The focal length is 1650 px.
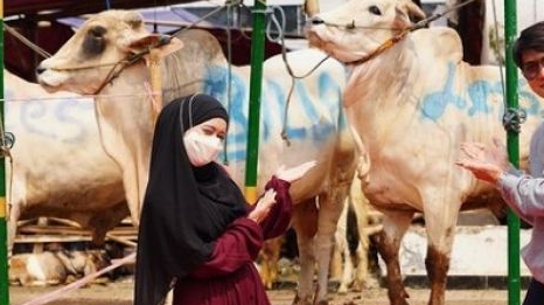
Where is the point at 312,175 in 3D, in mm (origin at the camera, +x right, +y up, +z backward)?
(281, -163, -11520)

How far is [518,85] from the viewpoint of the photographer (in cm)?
1109

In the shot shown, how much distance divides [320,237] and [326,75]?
1172 millimetres

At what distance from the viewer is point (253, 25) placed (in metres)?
9.94

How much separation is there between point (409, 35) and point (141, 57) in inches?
72.1

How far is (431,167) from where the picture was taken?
432 inches

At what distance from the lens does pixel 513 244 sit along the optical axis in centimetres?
995

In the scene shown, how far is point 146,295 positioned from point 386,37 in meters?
4.53

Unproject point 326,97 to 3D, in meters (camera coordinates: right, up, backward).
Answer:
(0.38, 0.39, -11.70)

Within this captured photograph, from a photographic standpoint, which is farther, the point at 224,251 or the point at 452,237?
the point at 452,237

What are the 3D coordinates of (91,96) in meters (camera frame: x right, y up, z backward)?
(-1.21, 0.38, -11.07)

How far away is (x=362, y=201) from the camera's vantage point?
15577mm

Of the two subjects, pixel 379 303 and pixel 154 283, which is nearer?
pixel 154 283

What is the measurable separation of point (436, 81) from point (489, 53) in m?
4.75

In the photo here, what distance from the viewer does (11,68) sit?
54.8 ft

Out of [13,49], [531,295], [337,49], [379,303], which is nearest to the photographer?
[531,295]

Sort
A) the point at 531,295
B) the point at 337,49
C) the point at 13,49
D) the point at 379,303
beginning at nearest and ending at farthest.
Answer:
the point at 531,295
the point at 337,49
the point at 379,303
the point at 13,49

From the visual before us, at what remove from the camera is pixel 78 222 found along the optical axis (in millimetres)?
13187

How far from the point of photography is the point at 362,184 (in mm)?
11224

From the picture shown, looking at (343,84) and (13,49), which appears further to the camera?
(13,49)

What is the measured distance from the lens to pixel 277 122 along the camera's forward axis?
37.6ft

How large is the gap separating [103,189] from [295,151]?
1933 millimetres

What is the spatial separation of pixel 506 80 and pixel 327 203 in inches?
85.3
